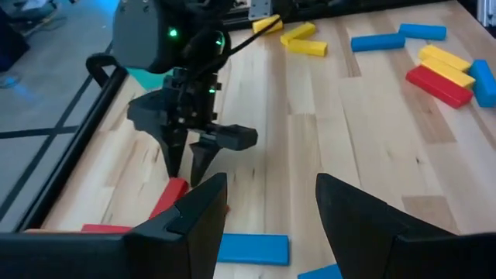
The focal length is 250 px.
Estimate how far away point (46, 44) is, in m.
3.050
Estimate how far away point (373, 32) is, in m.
0.511
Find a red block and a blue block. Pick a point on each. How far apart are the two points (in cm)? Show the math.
Red block: at (455, 95), depth ≈ 36.0 cm
Blue block: at (259, 249), depth ≈ 27.6 cm
Difference in the image plane ≈ 34.2 cm
Depth difference = 36.0 - 27.6 = 8.4 cm
Distance = √(difference in the image plane² + depth difference²) = √(34.2² + 8.4²) = 35.2 cm
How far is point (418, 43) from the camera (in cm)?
46.5
